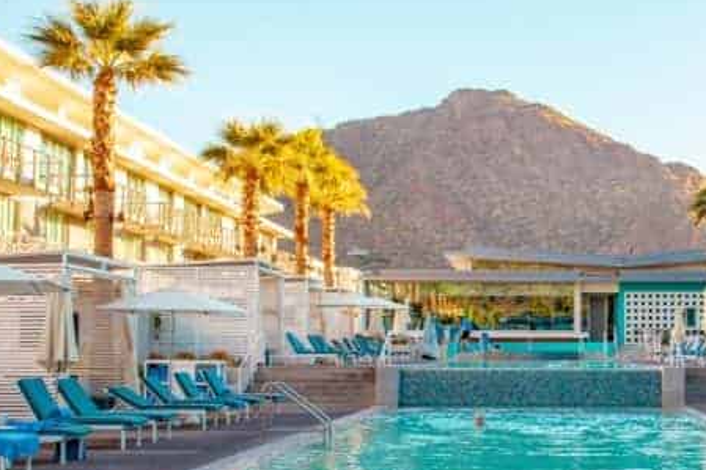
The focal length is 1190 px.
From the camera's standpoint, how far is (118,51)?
85.5 ft

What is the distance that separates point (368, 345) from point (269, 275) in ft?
18.2

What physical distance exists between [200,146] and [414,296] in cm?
1758

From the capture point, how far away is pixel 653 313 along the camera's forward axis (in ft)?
168

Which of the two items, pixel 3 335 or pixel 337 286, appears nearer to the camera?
pixel 3 335

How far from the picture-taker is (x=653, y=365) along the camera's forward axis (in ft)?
97.7

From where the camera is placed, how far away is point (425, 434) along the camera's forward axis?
17.9 m

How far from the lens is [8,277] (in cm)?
1315

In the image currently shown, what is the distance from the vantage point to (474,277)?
52.7 metres

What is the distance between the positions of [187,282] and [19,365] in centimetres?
946

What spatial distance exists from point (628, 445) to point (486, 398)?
27.8ft

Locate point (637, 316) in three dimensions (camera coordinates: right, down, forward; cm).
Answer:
(1253, 360, 5139)

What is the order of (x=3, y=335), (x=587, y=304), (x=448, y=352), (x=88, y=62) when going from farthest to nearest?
(x=587, y=304) > (x=448, y=352) > (x=88, y=62) > (x=3, y=335)

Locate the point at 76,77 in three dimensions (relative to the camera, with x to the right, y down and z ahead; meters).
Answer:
(-5.86, -3.36, 26.77)

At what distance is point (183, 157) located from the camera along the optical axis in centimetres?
4859

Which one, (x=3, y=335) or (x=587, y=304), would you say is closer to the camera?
(x=3, y=335)

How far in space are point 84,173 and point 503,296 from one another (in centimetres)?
2262

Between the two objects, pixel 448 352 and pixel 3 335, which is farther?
pixel 448 352

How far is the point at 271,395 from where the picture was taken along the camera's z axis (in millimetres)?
19928

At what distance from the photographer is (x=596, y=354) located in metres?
46.6

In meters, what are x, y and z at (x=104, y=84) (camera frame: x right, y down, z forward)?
(-5.14, -3.15, 26.07)

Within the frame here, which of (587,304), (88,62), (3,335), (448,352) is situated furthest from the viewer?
(587,304)

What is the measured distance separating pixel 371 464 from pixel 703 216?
108 ft
